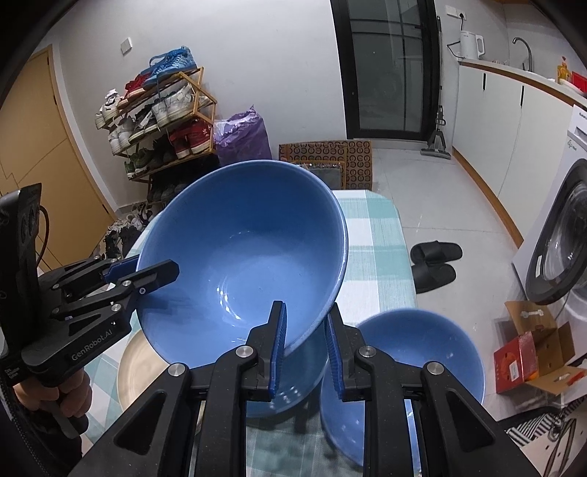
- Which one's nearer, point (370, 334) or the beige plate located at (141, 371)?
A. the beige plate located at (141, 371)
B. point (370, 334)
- B.
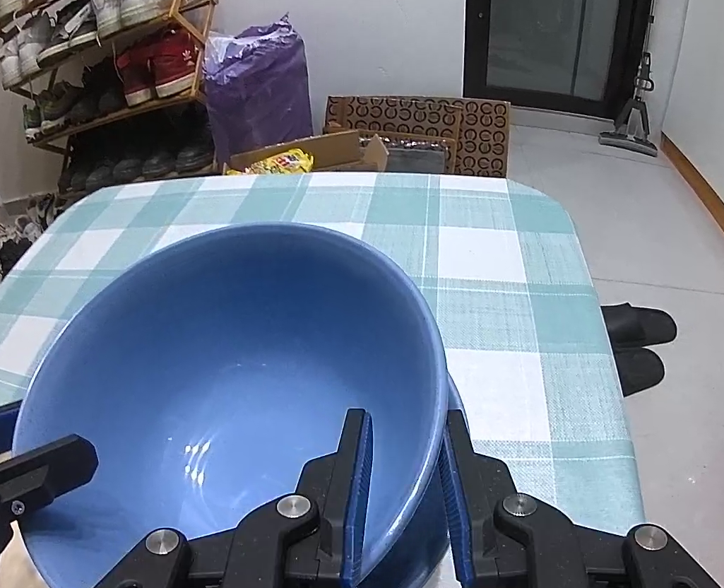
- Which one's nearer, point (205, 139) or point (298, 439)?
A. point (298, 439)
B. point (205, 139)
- A.
